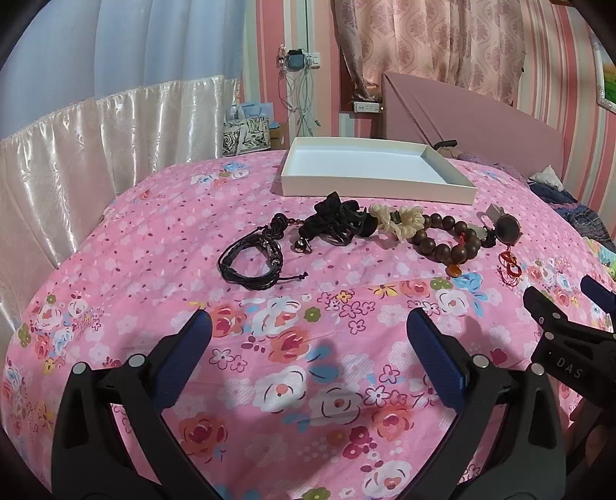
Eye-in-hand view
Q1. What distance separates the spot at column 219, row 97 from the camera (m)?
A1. 0.694 m

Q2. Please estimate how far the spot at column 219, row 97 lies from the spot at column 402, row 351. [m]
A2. 0.906 m

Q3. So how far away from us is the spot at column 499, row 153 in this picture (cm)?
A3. 113.7 cm

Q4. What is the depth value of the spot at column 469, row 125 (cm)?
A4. 108.0 cm

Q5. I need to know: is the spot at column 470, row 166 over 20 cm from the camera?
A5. yes

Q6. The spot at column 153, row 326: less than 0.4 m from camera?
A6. yes

